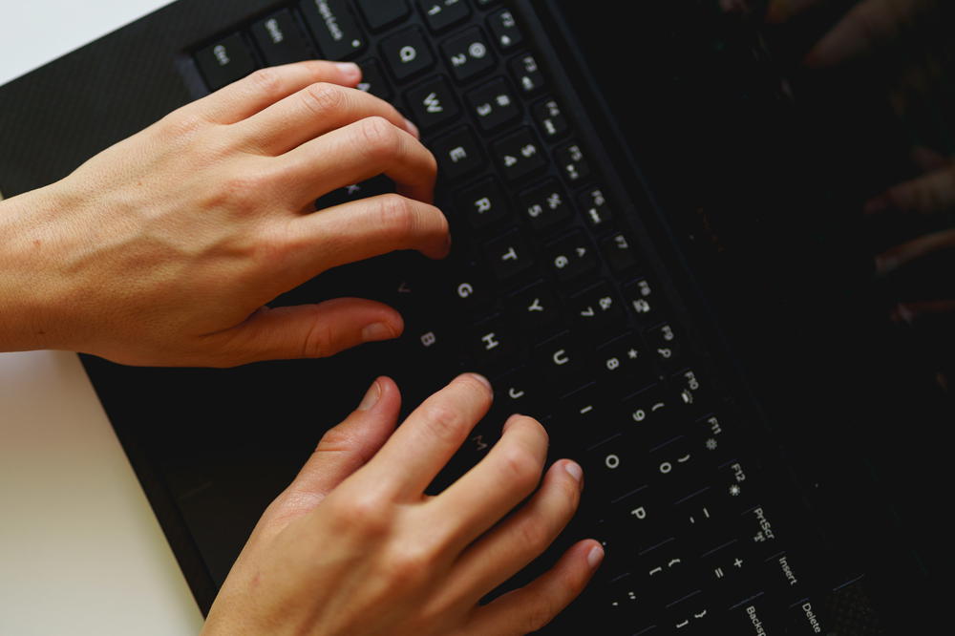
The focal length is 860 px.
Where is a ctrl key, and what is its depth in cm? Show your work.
Position in the image: (225, 61)
Endpoints: (202, 74), (248, 49)
Span in the image = √((248 − 202)² + (74 − 49)²) = 52 px
Physical span ≈ 1.7 cm
Distance from the camera = focal length × physical span ÷ span in the image = 860 × 1.7 ÷ 52 = 28.1 cm
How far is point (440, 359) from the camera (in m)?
0.28
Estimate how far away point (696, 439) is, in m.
0.27
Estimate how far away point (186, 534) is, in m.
0.28
